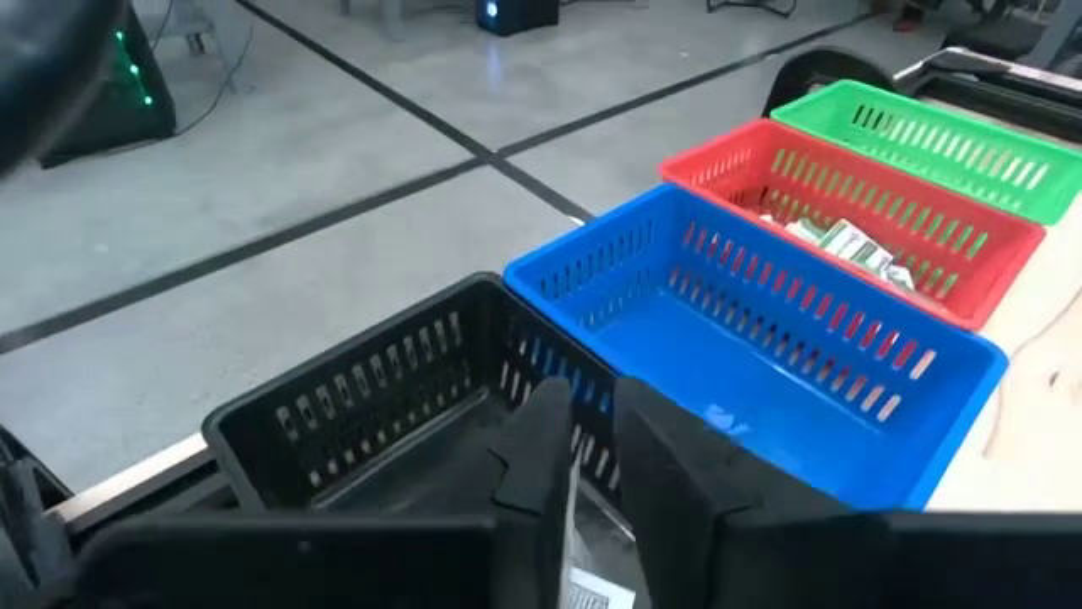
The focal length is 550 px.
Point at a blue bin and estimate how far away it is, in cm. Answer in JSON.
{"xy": [839, 381], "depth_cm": 24.0}
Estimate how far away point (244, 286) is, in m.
1.58
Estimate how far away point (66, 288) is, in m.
1.55
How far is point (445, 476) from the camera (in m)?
0.21
